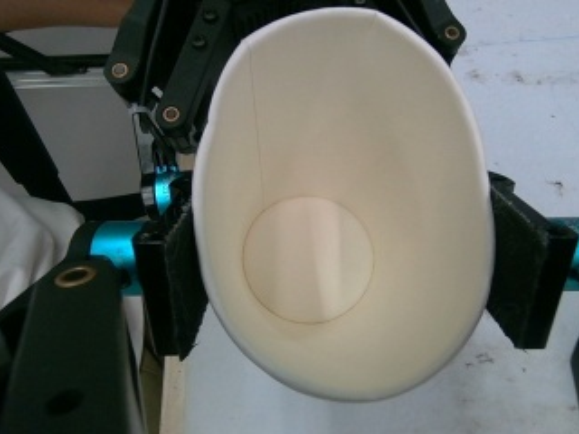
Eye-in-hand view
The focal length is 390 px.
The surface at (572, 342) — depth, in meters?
0.211 m
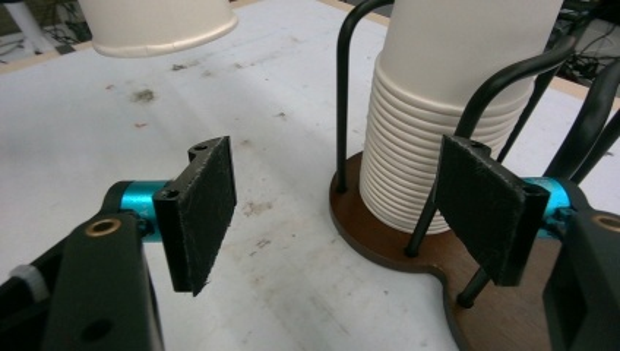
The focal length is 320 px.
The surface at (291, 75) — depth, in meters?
0.367 m
